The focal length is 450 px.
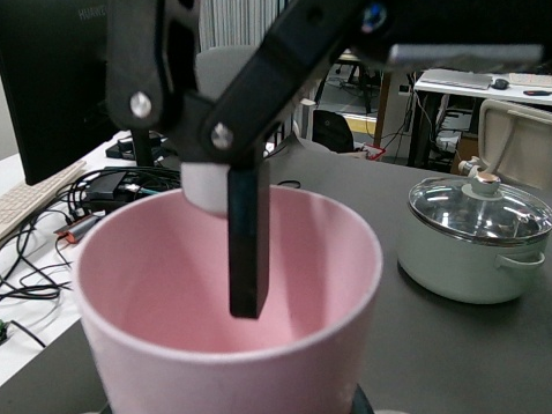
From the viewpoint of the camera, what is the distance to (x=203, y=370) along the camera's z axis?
0.233 ft

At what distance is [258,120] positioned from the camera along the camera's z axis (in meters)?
0.107

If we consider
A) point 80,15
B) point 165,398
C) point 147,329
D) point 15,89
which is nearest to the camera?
point 165,398

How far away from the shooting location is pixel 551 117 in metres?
1.329

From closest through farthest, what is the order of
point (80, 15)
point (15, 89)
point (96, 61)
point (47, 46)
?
point (15, 89) < point (47, 46) < point (80, 15) < point (96, 61)

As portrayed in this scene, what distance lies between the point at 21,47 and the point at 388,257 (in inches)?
29.52

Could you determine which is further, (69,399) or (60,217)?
(60,217)

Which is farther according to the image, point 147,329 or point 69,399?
point 69,399

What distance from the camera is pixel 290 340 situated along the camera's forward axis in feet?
0.477

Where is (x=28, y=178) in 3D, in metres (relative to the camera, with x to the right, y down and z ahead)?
(-0.455, -0.051, 0.819)

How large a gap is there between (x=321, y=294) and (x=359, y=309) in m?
0.047

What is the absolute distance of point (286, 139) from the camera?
1380 mm

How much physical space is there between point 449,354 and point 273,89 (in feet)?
2.172

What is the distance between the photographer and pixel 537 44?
0.364 ft

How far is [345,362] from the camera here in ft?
0.285

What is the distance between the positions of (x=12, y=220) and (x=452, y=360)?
2.990 feet

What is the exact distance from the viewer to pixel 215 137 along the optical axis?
0.360ft

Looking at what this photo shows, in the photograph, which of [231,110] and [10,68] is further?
[10,68]

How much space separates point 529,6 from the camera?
0.108 meters

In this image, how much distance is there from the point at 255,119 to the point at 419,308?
28.24 inches

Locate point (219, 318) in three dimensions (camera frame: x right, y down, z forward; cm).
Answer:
(-1.8, 3.7, 14.4)

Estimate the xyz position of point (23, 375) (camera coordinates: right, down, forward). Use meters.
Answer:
(-0.358, 0.238, 0.613)

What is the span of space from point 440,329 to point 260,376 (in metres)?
0.708
